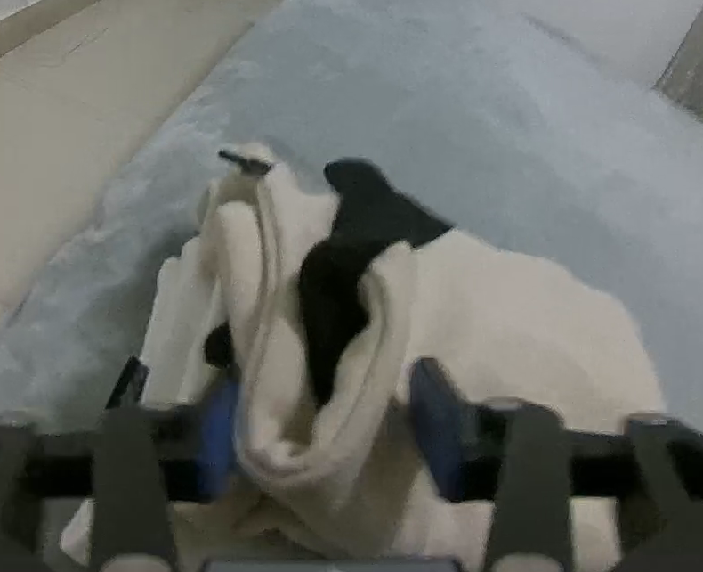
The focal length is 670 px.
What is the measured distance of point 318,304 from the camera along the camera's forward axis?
0.497ft

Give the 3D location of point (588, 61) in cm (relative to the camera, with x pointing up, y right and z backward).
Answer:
(52.5, 57.2, -145.3)

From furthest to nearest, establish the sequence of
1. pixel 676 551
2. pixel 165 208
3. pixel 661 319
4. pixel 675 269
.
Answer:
pixel 675 269, pixel 661 319, pixel 165 208, pixel 676 551

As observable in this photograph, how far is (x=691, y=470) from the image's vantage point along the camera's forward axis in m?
0.084

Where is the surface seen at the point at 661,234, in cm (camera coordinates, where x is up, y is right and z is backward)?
(5.9, 39.8, -78.5)

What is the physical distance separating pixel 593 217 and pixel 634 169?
29.8 centimetres

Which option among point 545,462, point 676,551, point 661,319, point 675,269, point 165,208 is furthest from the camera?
point 675,269

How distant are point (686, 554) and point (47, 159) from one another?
4.144ft

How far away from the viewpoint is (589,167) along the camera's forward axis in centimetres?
84.6

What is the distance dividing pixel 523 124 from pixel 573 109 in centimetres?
25.8

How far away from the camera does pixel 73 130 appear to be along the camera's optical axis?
4.063 ft

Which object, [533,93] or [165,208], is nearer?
[165,208]

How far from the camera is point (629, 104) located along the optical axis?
1.312m

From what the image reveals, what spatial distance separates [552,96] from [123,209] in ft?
2.790

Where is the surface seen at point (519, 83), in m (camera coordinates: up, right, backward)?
(0.321, 0.272, -1.008)

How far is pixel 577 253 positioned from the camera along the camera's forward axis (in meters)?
0.621

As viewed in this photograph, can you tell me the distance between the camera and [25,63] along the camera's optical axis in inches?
52.31

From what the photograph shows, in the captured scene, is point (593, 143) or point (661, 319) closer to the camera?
point (661, 319)

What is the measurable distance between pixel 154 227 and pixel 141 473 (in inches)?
12.52

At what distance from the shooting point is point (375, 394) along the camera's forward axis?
0.132 m

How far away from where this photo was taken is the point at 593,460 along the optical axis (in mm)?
93

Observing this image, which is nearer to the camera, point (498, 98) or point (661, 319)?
point (661, 319)

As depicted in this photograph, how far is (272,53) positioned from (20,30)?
40.82 inches
